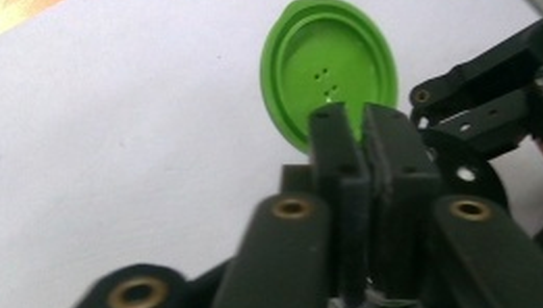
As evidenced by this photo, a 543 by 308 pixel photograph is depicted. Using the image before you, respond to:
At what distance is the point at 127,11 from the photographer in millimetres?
287

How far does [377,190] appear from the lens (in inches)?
3.48

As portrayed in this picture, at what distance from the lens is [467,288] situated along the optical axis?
2.47 inches

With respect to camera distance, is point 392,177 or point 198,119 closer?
point 392,177

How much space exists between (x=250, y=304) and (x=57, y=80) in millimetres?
233

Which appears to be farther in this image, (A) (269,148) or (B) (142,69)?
(B) (142,69)

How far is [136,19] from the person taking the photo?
0.28 metres

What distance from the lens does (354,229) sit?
0.284ft

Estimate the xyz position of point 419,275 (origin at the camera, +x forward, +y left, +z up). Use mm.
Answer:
(86, -30, -24)

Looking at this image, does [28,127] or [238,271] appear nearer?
[238,271]

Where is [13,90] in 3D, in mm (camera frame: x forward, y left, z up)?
(251, 131, 32)

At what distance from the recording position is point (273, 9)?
297 millimetres

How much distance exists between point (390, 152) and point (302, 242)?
0.104 feet

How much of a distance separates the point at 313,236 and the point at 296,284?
0.040ft

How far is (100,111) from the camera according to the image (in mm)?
247

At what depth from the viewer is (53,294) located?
0.20 meters

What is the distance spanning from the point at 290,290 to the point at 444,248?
0.092ft

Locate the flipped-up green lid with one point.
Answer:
(329, 65)
